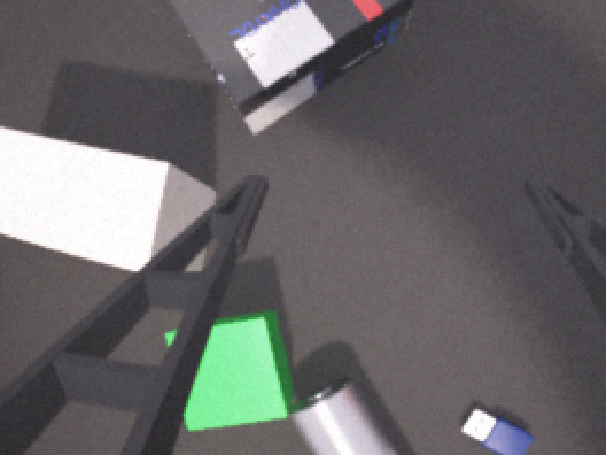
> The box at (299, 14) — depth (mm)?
217 millimetres.
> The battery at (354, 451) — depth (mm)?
223 millimetres.
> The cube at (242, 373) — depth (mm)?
220 millimetres.
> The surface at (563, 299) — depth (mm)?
253 millimetres.
